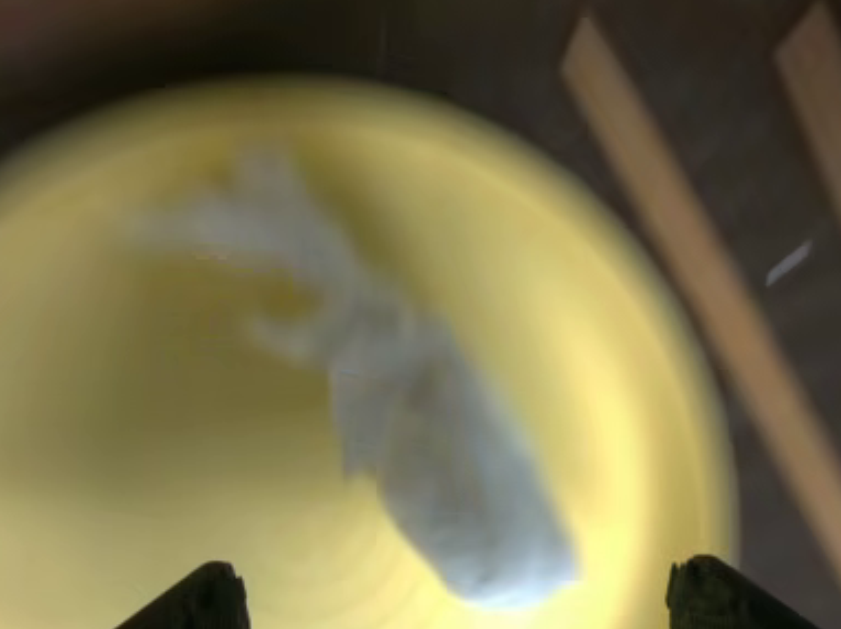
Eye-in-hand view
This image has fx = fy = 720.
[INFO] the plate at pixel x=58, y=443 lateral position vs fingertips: 8.5 cm left
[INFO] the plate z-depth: 15.4 cm
